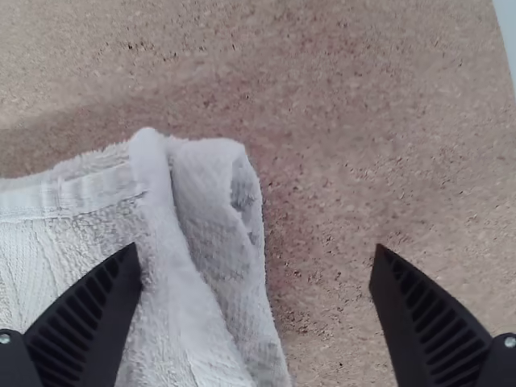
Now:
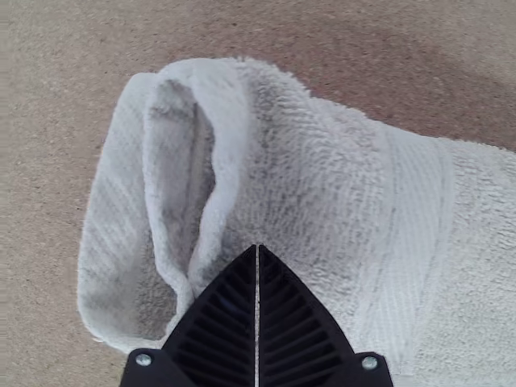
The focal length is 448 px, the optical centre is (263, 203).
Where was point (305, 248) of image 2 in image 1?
out of view
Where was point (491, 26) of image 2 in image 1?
out of view
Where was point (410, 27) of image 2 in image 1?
out of view
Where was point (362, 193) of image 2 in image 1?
out of view
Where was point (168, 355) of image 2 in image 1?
on the gripper
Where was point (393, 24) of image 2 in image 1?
out of view
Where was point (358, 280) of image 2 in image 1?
out of view
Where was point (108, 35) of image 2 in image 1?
out of view
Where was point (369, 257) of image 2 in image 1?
out of view
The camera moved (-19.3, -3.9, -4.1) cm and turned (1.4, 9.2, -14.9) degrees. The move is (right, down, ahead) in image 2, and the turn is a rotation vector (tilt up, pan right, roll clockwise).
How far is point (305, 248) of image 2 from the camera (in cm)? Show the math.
Same point in image 1: out of view, so can't triangulate
Depth ≈ 15.8 cm
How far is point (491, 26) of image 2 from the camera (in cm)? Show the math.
Same point in image 1: out of view, so can't triangulate
Depth ≈ 16.9 cm
